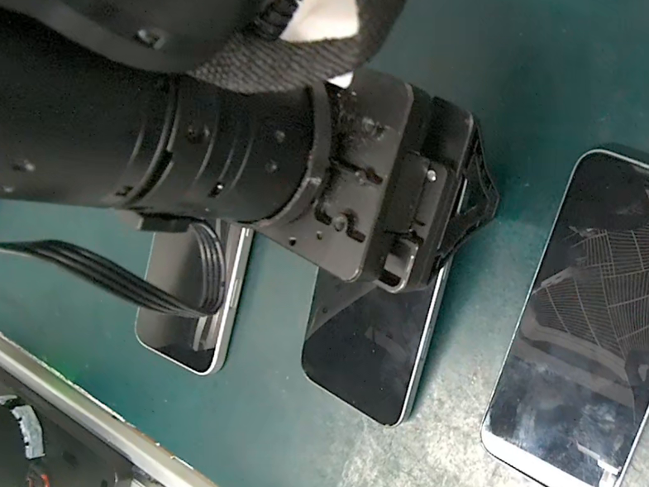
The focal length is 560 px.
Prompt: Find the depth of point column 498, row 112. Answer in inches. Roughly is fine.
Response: Approximately 11in

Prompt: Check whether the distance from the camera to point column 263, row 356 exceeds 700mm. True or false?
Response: False

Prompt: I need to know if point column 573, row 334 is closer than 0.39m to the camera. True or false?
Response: True

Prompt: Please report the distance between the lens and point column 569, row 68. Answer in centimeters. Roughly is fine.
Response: Approximately 25cm

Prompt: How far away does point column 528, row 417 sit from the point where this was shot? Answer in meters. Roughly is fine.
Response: Approximately 0.25m

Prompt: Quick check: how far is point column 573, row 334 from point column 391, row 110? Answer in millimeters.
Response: Approximately 129mm

